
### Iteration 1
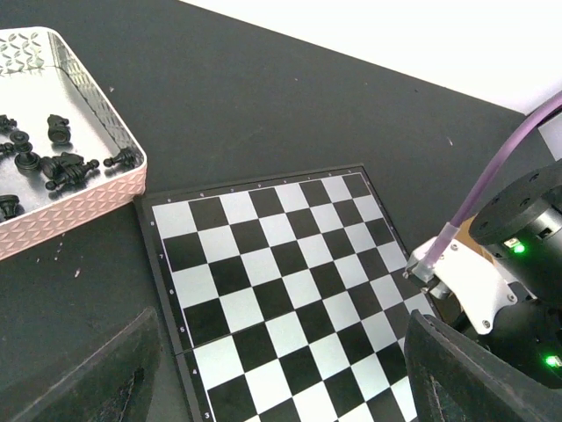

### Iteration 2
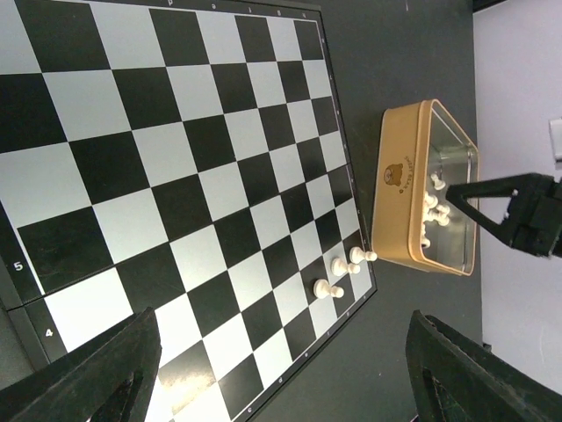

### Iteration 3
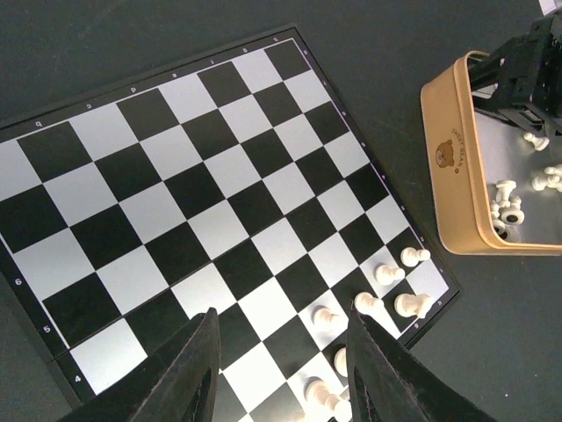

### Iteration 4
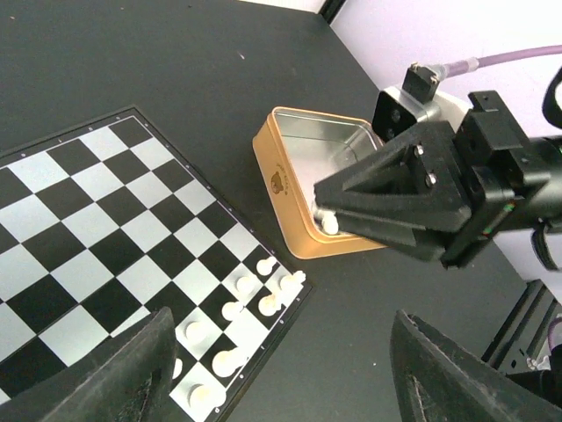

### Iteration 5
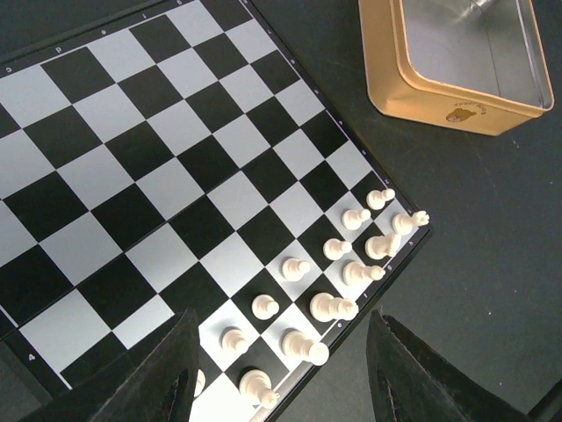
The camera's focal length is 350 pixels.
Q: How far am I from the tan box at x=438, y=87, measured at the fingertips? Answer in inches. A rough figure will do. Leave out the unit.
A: 11
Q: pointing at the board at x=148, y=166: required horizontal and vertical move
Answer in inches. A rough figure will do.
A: left: 4 / up: 0
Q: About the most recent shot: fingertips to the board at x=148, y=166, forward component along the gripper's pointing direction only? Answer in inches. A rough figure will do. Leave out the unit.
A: 6
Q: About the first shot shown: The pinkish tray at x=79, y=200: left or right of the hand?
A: left
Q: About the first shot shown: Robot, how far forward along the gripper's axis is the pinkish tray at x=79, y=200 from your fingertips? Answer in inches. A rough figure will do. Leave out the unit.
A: 7
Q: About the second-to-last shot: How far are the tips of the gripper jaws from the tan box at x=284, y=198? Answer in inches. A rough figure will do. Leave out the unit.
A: 12
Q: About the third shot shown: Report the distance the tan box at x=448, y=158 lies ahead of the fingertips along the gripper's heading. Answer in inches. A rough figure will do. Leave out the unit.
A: 9
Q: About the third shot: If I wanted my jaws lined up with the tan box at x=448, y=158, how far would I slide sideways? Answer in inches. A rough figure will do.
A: right: 6
